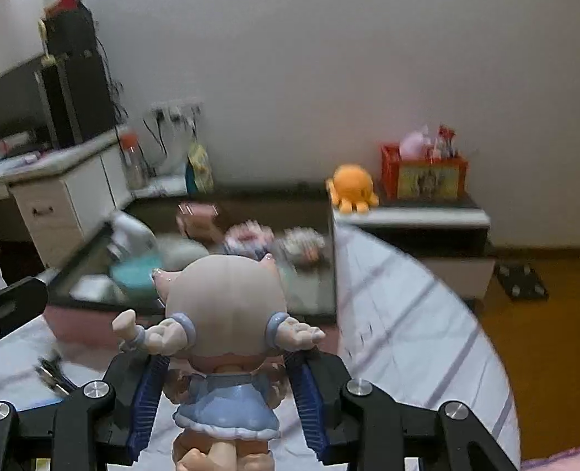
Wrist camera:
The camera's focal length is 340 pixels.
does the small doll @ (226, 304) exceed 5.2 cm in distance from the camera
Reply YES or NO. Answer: YES
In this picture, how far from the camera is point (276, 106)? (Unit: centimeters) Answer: Point (276, 106) sits about 130.8 cm away.
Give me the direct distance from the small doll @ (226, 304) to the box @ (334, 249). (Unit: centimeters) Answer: Approximately 23.0 cm.
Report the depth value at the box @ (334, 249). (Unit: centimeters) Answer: It's about 31.7 cm away.
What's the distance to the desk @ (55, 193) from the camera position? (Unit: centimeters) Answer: It's roughly 96.6 cm from the lens.
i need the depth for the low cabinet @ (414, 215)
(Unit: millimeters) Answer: The depth is 1124 mm.
